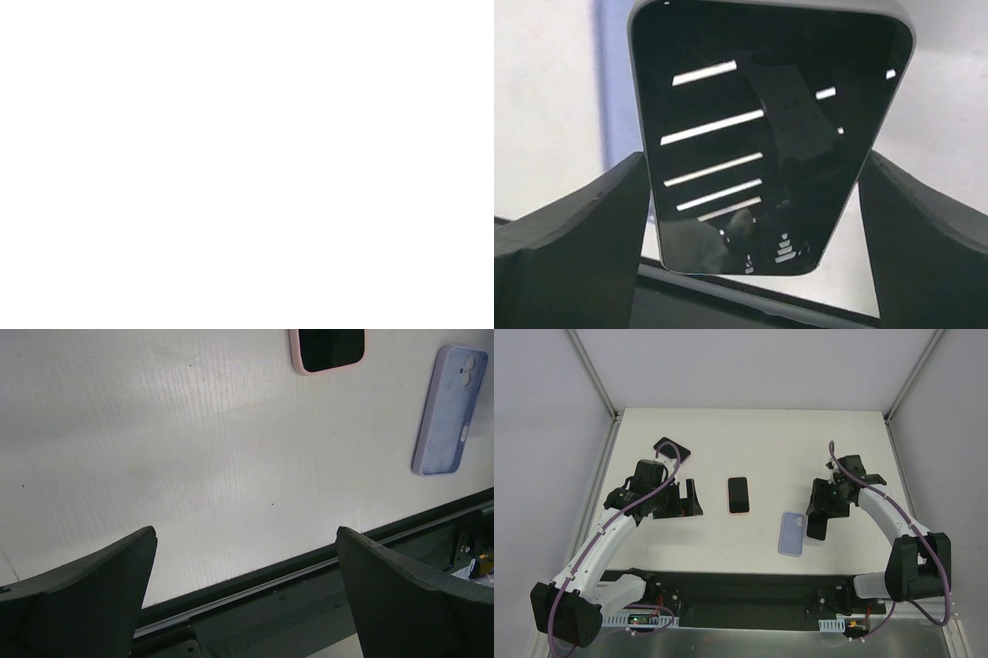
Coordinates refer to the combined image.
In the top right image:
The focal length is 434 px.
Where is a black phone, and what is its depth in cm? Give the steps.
Location: (770, 125)
Endpoints: (640, 123), (873, 142)
Size in the image = sqrt((873 - 640)^2 + (142 - 123)^2) = 234 px
Actual size: about 7.2 cm
Depth = focal length * actual size / size in the image = 434 * 7.2 / 234 = 13.4 cm
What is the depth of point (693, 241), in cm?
17.6
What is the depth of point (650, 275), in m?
0.338
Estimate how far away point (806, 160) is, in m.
0.144
